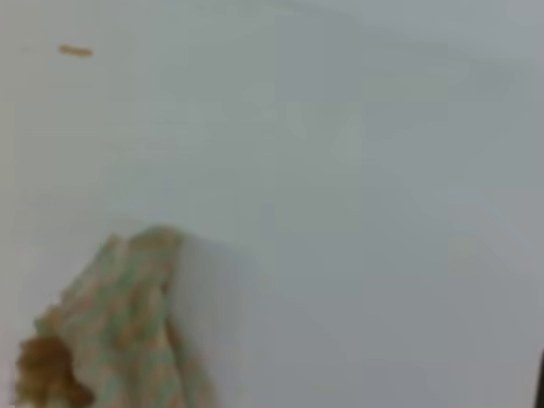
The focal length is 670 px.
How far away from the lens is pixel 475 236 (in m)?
0.397

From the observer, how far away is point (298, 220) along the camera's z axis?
0.396 metres

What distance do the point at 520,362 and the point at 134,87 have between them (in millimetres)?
281

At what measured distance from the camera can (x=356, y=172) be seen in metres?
0.404

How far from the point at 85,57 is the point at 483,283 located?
0.918 feet

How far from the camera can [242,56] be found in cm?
42.5

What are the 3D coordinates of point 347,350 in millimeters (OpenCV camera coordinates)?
(42, 81, 381)

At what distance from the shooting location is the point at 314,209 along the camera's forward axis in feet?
1.305

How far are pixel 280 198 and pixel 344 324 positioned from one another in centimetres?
8.1

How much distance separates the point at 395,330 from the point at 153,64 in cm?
22.0

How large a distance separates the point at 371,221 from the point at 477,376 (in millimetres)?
103

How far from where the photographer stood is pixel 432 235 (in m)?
0.396

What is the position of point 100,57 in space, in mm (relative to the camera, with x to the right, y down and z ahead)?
(-109, -93, 422)

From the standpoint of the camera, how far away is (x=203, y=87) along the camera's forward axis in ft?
1.377

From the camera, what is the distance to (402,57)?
1.416 ft

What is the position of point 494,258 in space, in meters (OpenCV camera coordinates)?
(0.130, 0.031, 0.395)

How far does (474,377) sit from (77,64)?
0.992ft

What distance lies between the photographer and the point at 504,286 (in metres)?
0.392
